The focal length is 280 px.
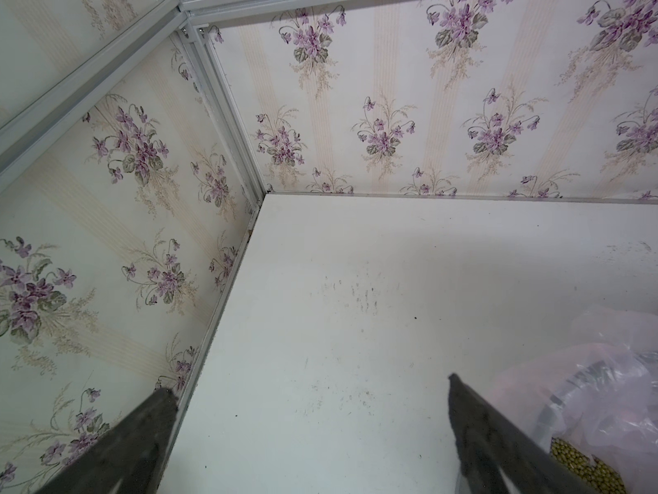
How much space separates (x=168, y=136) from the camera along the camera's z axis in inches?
17.68

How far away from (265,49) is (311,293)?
428 millimetres

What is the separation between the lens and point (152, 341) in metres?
0.450

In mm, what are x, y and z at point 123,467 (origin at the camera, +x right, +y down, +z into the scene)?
(-53, 53, 68)

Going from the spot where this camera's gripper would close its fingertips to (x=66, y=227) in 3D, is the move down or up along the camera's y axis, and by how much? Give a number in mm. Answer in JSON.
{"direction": "up", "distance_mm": 71}

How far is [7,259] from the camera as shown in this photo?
0.259m

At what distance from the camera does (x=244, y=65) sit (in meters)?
0.510

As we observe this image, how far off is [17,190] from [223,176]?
0.369 metres

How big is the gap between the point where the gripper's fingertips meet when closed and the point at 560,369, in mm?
187

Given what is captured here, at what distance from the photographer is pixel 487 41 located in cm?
44.1

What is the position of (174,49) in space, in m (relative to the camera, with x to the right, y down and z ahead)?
(-0.260, -0.310, 0.444)

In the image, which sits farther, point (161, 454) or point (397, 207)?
point (397, 207)

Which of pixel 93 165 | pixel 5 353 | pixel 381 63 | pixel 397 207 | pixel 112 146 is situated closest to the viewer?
pixel 5 353

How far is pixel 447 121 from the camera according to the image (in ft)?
1.781

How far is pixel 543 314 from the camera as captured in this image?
0.473 metres

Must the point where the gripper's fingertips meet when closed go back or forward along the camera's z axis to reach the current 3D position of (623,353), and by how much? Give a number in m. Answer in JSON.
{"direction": "forward", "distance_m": 0.092}

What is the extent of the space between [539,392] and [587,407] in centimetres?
3.4

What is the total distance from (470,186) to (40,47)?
722mm

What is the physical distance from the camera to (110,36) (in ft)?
1.115

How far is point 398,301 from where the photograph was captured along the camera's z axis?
51.5 centimetres

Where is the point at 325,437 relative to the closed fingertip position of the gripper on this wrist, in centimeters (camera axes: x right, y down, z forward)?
(-0.1, 21.5, 31.8)

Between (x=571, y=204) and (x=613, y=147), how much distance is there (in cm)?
10.8

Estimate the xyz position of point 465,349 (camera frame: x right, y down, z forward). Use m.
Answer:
(0.215, 0.153, 0.457)

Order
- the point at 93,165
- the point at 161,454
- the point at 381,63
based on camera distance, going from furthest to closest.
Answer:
the point at 381,63 → the point at 93,165 → the point at 161,454

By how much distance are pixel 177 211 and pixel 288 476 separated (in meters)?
0.433

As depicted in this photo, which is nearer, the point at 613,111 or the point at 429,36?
the point at 429,36
